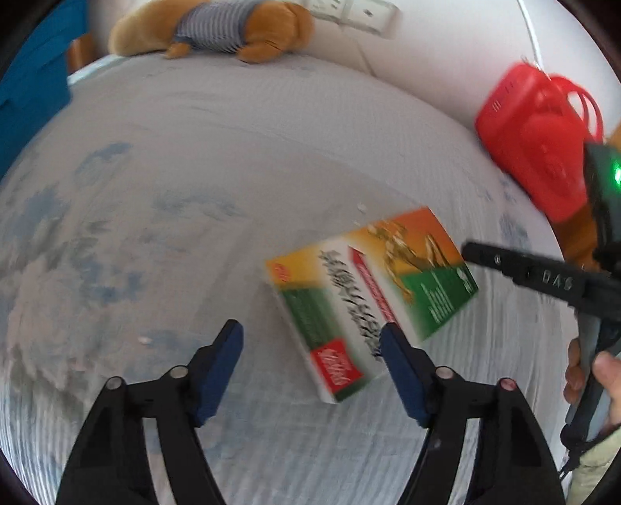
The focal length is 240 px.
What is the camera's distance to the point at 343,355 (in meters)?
0.110

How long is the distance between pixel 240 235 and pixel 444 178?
252 mm

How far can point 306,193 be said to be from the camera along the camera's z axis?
7.35 inches

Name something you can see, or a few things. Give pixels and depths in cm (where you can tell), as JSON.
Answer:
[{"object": "pale floral cloth", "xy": [216, 162], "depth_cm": 18.3}, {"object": "striped shirt", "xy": [216, 28]}, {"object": "red plastic case", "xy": [540, 138]}]

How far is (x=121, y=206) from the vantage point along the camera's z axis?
143 mm

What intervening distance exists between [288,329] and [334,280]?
0.040 metres

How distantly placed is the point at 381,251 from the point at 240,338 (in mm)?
94

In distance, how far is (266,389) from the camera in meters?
0.116

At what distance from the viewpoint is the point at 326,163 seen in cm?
21.0

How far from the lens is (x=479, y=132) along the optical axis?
33.2 centimetres

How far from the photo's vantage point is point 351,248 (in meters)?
0.138

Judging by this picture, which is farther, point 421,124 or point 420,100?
point 420,100

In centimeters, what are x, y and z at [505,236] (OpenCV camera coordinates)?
(26.8, -2.6, 24.8)

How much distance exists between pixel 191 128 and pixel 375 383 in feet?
0.890

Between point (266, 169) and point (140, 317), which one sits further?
point (266, 169)

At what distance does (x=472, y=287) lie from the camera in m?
0.145

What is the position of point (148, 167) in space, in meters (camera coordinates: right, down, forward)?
(-0.141, -0.076, 0.165)

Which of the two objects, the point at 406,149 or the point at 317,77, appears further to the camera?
the point at 317,77
